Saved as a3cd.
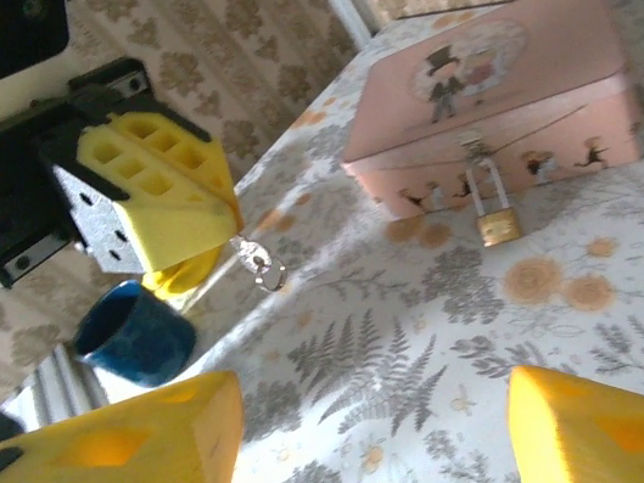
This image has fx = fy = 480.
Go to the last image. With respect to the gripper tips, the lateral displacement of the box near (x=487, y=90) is 0.099 metres to the right.
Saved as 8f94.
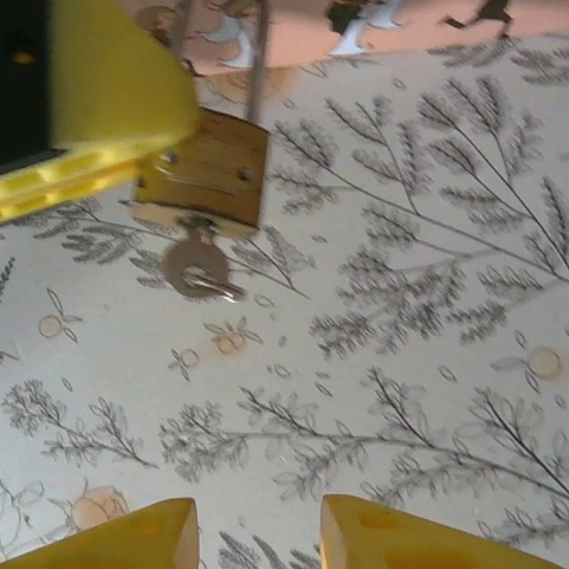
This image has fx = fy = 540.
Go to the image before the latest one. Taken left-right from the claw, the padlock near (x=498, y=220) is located 0.104 metres to the right.
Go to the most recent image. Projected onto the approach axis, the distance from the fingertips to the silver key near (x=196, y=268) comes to 0.047 metres.
